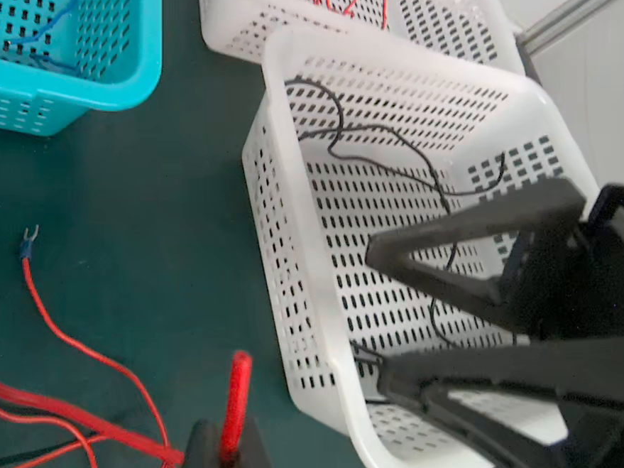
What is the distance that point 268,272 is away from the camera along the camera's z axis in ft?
1.173

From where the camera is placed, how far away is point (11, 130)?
0.914 feet

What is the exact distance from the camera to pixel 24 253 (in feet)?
0.855

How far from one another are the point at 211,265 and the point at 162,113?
0.120 meters

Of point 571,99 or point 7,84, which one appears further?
point 571,99

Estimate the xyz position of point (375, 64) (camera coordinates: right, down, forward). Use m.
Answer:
(0.046, -0.123, 0.374)

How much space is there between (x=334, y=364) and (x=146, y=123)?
0.710 ft

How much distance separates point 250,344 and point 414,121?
0.824 feet

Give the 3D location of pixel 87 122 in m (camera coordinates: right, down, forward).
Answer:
(-0.161, -0.075, 0.315)

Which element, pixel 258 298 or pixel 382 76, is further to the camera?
pixel 382 76

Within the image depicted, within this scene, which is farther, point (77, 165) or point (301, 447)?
point (301, 447)

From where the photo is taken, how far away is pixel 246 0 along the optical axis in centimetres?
32.3

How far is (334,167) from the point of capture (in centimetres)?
44.6

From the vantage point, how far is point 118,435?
0.264m

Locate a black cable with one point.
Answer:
(383, 131)

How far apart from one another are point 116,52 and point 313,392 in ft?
0.742

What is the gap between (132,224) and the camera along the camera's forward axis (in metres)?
0.313

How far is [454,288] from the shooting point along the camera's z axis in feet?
0.701
